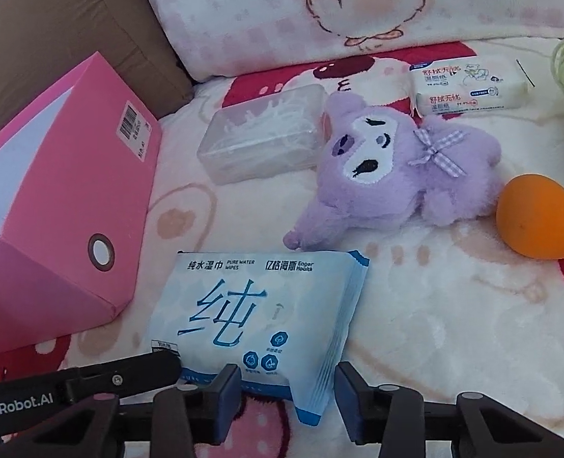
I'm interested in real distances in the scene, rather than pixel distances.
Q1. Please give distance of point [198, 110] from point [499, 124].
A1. ~268 millimeters

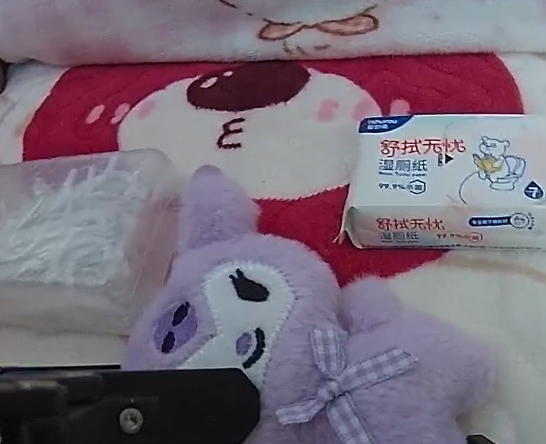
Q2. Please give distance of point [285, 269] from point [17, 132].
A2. ~192 millimeters

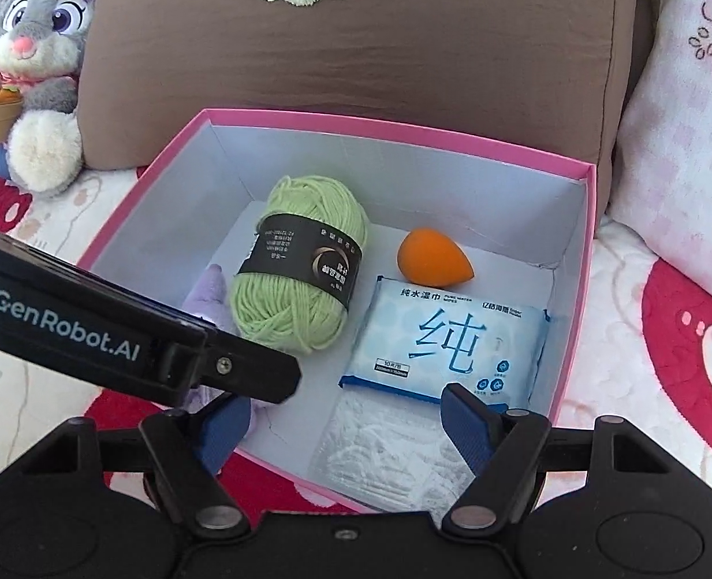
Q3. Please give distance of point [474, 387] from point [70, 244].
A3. ~466 millimeters

